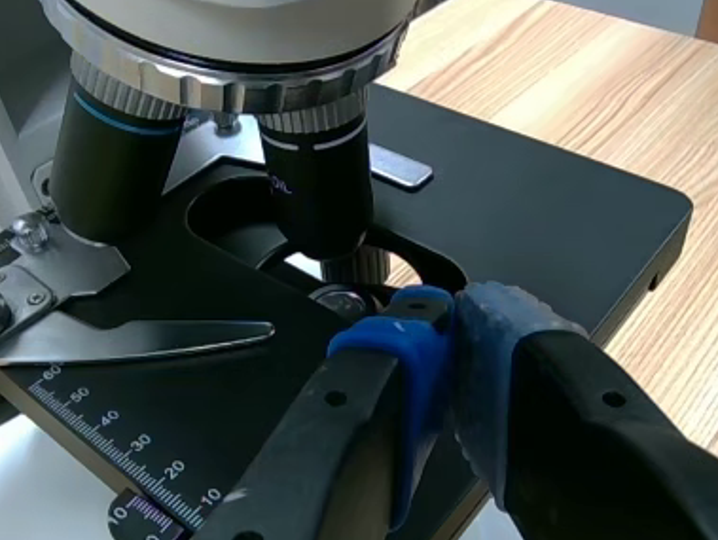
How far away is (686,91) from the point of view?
571mm

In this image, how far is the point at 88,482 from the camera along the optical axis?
0.912ft

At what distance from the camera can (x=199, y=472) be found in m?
0.14

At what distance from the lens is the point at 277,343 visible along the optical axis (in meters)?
0.16

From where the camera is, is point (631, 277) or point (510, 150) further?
point (510, 150)

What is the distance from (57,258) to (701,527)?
0.15 metres

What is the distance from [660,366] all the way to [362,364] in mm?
314

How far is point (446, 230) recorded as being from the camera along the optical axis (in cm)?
18.1

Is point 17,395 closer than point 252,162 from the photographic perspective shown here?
Yes

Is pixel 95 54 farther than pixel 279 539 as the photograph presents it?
Yes

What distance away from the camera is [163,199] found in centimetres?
19.7

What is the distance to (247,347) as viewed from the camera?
0.515 ft

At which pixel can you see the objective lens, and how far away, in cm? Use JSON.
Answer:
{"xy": [321, 180], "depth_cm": 16.7}

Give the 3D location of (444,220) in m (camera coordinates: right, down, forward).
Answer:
(0.021, -0.012, 0.184)

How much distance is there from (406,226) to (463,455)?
0.219 ft

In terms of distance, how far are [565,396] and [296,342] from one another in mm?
74

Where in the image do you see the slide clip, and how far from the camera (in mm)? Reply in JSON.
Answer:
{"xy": [89, 334], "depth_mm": 163}

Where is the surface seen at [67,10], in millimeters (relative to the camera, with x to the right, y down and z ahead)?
(-48, -42, 127)

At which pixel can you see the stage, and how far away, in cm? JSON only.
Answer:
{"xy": [554, 220], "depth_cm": 18.0}

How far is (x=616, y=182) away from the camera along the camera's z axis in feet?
0.62
